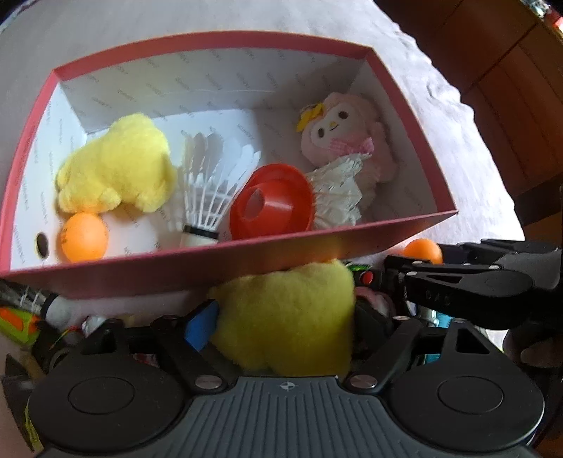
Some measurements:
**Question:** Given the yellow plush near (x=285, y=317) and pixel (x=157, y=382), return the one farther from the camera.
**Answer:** the yellow plush near (x=285, y=317)

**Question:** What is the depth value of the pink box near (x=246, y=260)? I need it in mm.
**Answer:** roughly 131 millimetres

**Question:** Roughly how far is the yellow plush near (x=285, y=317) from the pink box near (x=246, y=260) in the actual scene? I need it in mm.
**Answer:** roughly 36 millimetres

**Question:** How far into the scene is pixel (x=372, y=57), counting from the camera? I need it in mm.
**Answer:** roughly 184 millimetres

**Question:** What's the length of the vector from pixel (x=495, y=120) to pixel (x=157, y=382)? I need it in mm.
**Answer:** roughly 1327 millimetres

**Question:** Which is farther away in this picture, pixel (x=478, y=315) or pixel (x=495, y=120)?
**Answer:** pixel (x=495, y=120)

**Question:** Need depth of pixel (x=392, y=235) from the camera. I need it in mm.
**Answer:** roughly 158 millimetres

